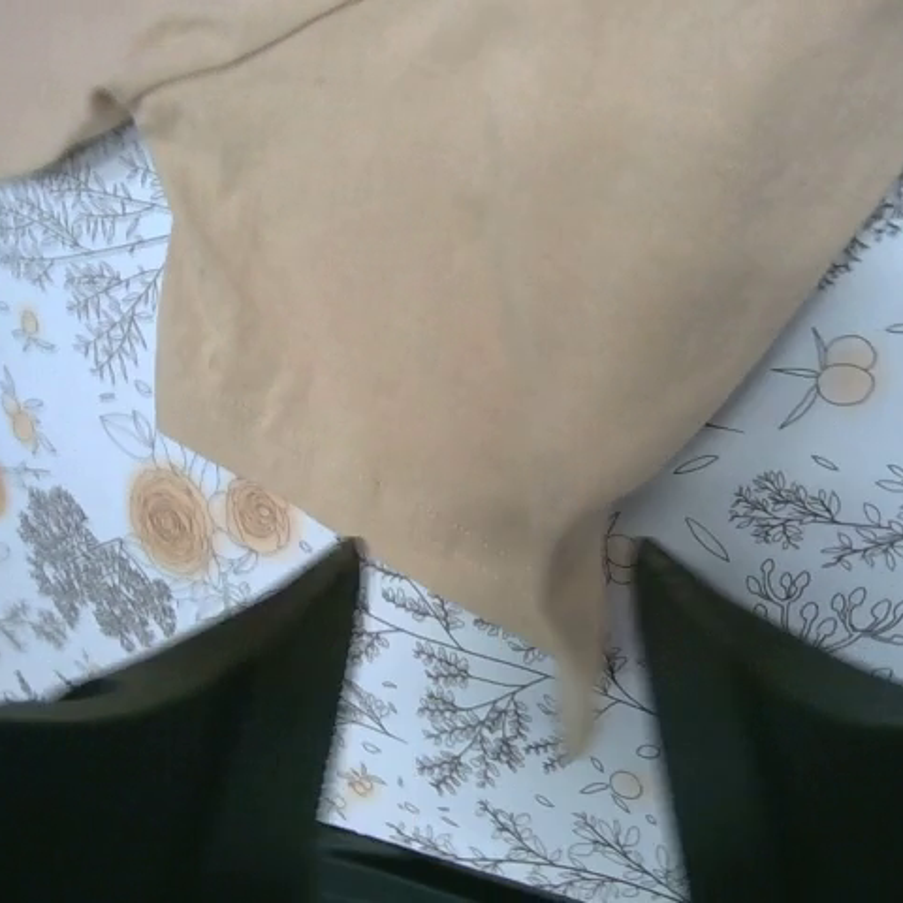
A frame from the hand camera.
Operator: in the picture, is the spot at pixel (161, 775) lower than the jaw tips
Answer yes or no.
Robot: Yes.
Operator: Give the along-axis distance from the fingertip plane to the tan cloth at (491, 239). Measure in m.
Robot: 0.08m.
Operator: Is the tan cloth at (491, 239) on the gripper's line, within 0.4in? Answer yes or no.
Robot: No.
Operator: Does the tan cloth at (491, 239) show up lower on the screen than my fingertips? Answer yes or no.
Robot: No.
